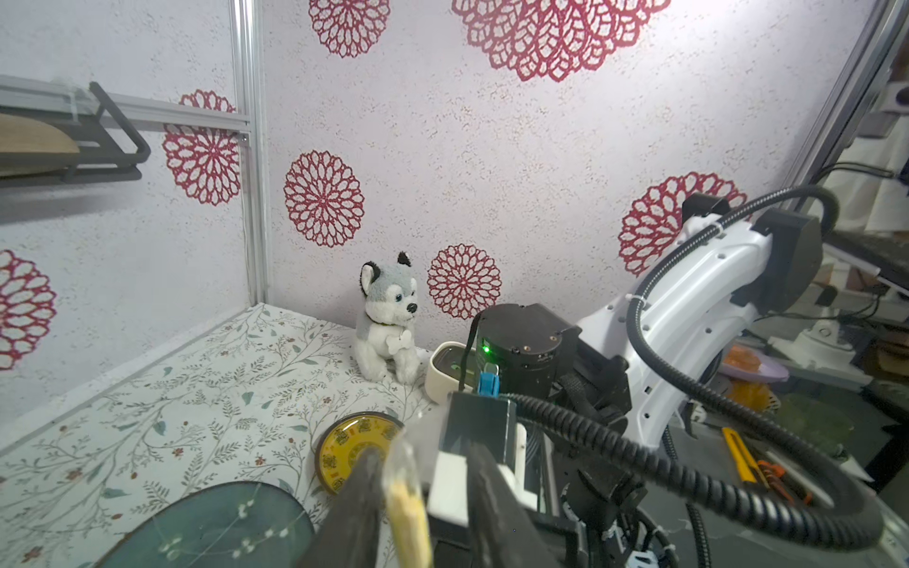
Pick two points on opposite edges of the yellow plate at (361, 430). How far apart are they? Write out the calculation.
Actual span ≈ 14.0 cm
Edges: (316, 471), (394, 418)
Span in pixels = sqrt((394 - 316)^2 + (471 - 418)^2) = 94 px
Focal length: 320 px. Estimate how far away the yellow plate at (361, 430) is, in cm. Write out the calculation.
Depth = focal length * actual span / span in pixels = 320 * 14.0 / 94 = 47.7 cm
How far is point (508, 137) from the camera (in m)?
0.617
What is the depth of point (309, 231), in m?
0.797
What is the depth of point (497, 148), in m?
0.628
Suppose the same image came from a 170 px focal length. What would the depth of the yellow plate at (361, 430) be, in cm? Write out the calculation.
Depth = focal length * actual span / span in pixels = 170 * 14.0 / 94 = 25.3 cm
